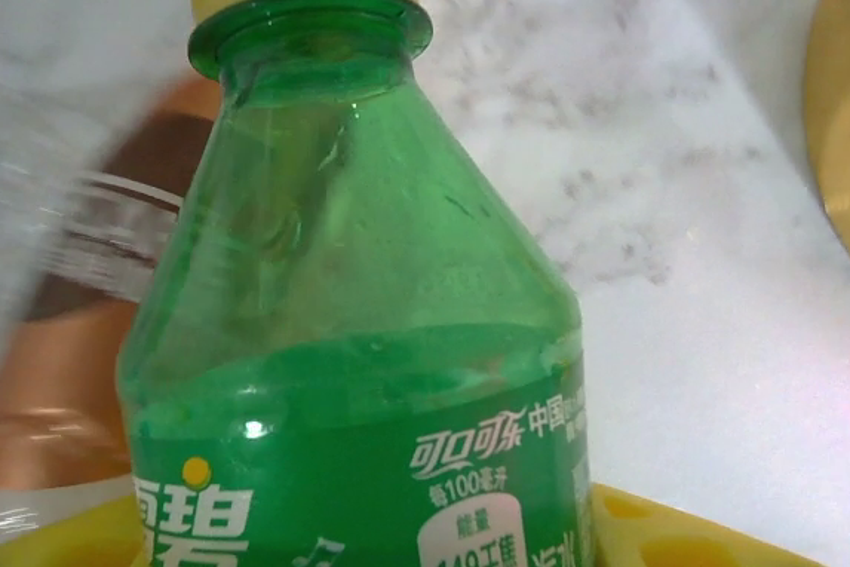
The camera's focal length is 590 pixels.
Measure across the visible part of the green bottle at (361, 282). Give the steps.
True size ≈ 4.9 cm
Endpoints: (153, 282), (564, 282)
Apparent size = 564 − 153 = 411 px
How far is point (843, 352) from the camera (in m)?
0.14
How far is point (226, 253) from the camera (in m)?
0.06
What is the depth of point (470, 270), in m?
0.06
